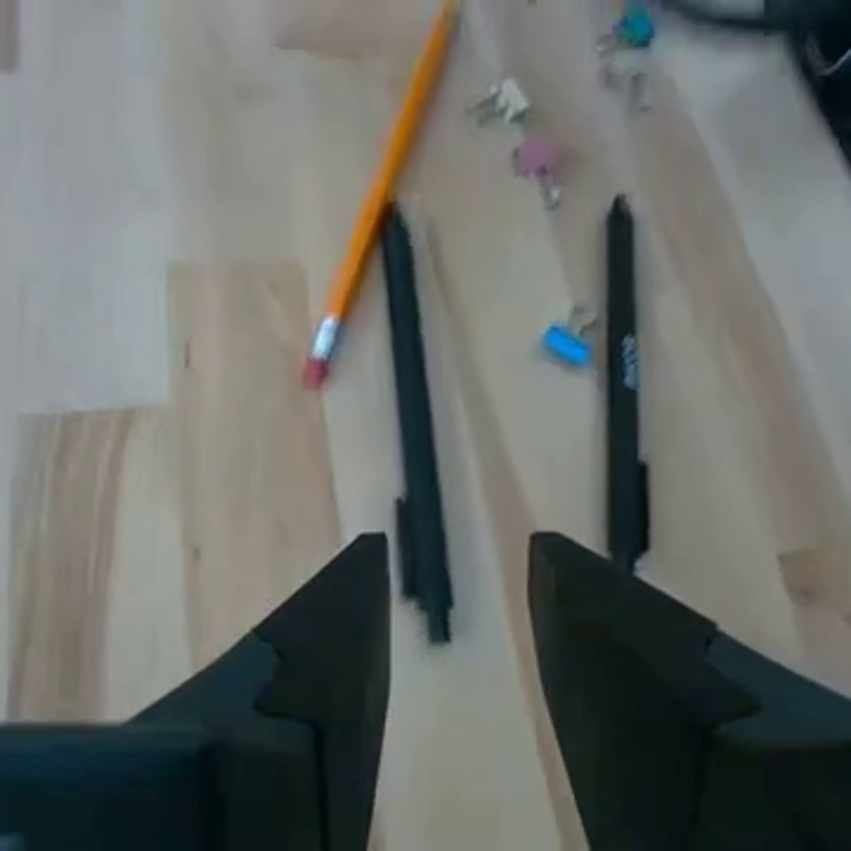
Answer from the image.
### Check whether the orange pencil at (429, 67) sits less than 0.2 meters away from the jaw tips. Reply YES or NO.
NO

